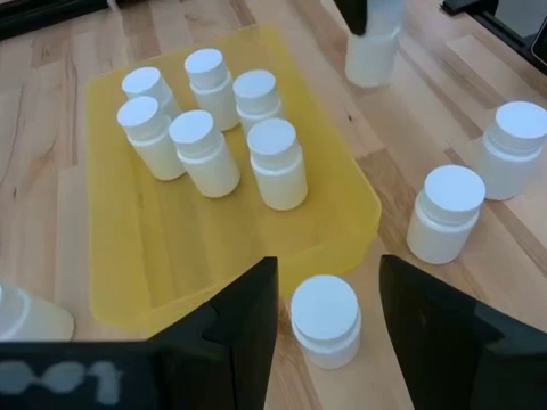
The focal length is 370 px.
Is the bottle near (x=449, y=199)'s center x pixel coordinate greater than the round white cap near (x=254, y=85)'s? yes
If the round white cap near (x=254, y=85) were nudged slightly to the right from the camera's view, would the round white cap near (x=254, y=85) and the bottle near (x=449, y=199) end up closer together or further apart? closer together
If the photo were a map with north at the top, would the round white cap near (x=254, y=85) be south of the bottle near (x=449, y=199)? no
